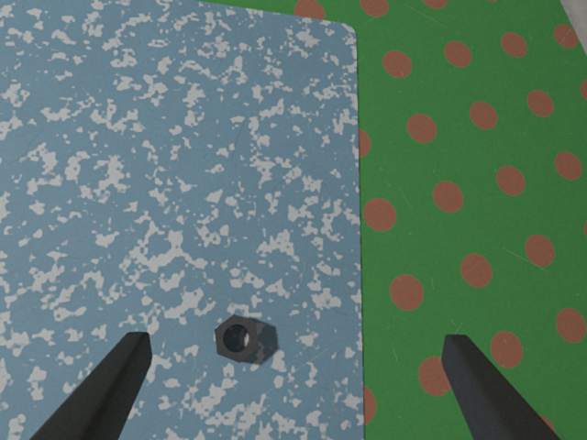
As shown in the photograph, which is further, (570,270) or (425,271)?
(570,270)

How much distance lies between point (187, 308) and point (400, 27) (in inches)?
11.39

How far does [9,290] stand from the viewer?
0.859 feet

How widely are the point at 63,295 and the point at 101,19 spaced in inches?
7.97

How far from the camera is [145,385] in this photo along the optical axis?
0.26 metres

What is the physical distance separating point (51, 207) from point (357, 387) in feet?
0.76

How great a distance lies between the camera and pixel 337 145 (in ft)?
1.08

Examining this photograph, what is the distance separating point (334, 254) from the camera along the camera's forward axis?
1.003ft

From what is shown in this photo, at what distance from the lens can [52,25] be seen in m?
0.31

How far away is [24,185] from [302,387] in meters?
0.22

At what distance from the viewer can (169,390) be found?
0.26 meters

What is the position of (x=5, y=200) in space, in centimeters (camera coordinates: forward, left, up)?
(27.5, 18.4, 1.3)

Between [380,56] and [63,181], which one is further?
[380,56]

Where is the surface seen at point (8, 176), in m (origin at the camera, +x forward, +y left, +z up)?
(0.279, 0.185, 0.028)

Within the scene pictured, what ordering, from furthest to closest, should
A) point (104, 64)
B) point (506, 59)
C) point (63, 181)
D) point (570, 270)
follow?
point (506, 59), point (570, 270), point (104, 64), point (63, 181)

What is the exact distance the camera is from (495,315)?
0.32 m

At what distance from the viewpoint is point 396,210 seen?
325mm

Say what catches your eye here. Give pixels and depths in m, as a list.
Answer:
- nut (249, 346): 0.266 m
